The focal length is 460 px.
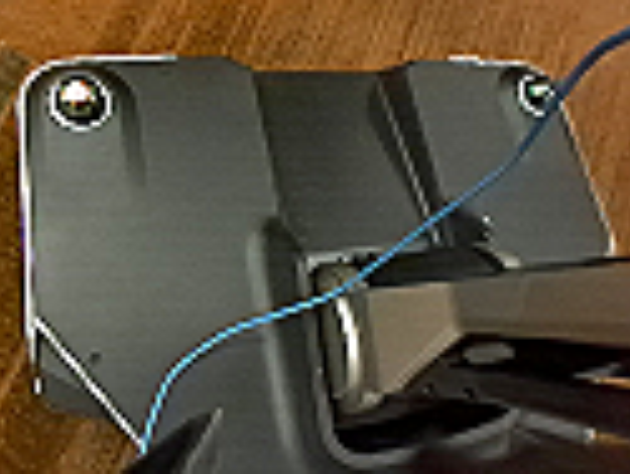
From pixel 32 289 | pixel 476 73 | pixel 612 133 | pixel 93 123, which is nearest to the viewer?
pixel 32 289

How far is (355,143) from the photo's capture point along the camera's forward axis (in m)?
0.536

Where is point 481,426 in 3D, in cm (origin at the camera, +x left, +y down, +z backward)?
(-15.2, 17.5, -43.3)

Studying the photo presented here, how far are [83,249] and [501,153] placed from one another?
0.478 metres

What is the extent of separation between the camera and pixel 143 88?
0.424 meters

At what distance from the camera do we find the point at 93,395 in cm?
35.4

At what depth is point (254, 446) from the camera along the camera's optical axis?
368 mm

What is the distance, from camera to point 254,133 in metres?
0.451

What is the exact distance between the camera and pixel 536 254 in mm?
553

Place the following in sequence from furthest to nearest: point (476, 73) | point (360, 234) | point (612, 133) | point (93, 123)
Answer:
point (612, 133)
point (476, 73)
point (360, 234)
point (93, 123)

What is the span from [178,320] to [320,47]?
65.5 cm

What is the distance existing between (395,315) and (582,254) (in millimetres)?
362

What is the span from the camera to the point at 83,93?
0.398m

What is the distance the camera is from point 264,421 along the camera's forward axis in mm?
373

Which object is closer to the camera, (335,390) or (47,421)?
(335,390)

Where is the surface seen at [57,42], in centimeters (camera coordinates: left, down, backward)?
(40.4, -30.6, -69.1)

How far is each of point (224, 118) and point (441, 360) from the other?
0.295 metres

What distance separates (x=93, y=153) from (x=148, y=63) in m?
0.106

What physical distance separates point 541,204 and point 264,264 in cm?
36.4

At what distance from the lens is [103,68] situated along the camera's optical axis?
0.412 metres

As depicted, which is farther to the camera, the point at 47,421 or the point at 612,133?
the point at 612,133

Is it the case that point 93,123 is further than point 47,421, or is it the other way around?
point 47,421

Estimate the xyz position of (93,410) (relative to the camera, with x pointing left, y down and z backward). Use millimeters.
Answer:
(180, 142, -359)
